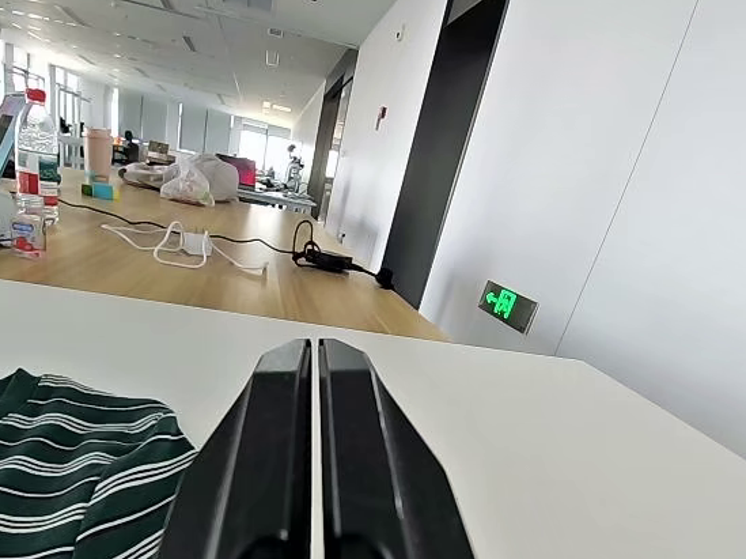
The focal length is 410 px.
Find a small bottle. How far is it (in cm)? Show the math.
Location: (29, 225)
Opposite edges: (28, 195), (28, 257)
Span in the image = 257 - 195 = 62 px
Actual span: about 8.3 cm
Depth = focal length * actual span / span in the image = 410 * 8.3 / 62 = 54.9 cm
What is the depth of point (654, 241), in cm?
103.0
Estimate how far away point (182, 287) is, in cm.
56.3
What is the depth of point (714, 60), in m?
0.922
